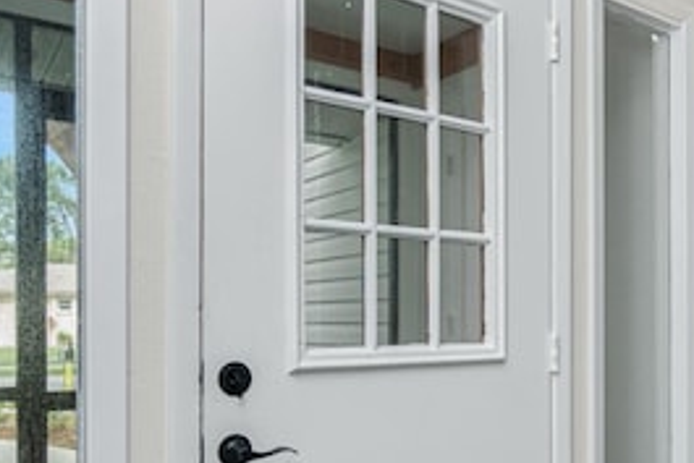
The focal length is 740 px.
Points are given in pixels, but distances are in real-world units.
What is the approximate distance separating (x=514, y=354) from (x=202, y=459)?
2.72ft

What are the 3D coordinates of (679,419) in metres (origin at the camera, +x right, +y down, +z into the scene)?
(1.09, 0.61, 2.22)

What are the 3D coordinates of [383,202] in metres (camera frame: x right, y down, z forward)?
(0.09, -0.06, 1.74)

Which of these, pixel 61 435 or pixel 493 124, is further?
pixel 493 124

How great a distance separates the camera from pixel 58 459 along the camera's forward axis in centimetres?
138

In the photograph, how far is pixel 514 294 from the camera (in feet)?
6.13

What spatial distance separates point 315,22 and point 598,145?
882 mm

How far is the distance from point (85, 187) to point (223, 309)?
0.33m

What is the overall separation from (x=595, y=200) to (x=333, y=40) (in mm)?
862

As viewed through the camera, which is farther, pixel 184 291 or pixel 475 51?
pixel 475 51

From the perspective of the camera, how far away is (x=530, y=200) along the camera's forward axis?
1.92 metres

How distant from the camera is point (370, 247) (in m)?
1.70

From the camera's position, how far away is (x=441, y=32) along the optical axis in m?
1.87

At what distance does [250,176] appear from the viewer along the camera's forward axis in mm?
1557

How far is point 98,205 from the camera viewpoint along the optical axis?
142cm

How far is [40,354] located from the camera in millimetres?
1406

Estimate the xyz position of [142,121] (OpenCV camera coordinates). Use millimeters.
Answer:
(-363, -193, 1475)

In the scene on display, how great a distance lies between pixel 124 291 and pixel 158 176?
0.74ft

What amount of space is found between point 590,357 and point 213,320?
1.08 meters

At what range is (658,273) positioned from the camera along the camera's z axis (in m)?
2.32
